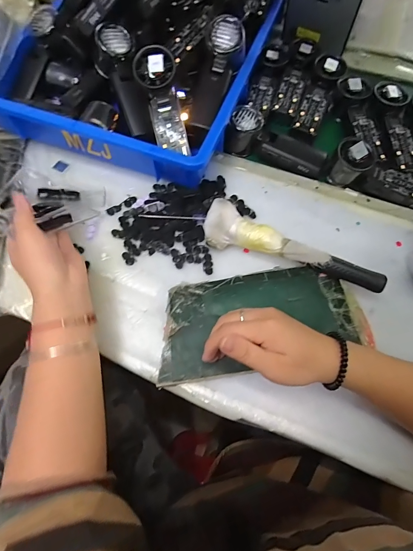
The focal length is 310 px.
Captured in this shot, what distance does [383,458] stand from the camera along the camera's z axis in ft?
1.010

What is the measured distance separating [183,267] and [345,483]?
0.338m

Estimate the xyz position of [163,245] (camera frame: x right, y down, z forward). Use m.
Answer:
(-0.056, -0.042, 0.411)

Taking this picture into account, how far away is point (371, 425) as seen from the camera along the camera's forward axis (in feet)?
1.046

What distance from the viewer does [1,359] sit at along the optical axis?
385 mm

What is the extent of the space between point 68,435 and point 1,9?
0.547m

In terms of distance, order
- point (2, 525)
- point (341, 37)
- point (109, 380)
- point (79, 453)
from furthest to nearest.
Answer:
point (341, 37) > point (109, 380) > point (79, 453) > point (2, 525)

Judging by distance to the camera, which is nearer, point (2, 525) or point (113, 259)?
point (2, 525)

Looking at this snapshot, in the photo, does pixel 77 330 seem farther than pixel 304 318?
No

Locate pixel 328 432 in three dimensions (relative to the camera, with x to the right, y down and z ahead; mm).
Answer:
(128, 162, 322)

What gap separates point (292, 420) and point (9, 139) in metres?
0.572

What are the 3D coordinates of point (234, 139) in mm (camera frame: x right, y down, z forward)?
(45, -213, 466)

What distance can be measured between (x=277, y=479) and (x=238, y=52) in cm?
61.6

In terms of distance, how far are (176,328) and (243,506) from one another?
7.91 inches

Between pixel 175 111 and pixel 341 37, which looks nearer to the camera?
pixel 175 111

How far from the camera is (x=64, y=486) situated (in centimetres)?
26.6

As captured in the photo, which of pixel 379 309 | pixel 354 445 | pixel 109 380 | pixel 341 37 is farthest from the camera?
pixel 341 37

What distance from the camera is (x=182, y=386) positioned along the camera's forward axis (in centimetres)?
34.0

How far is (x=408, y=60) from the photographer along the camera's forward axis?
0.561 meters

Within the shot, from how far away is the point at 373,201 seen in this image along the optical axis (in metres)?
0.434

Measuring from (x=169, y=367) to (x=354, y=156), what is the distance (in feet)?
1.219

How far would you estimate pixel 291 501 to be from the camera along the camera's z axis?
35.7 cm

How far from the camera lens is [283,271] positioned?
14.56 inches
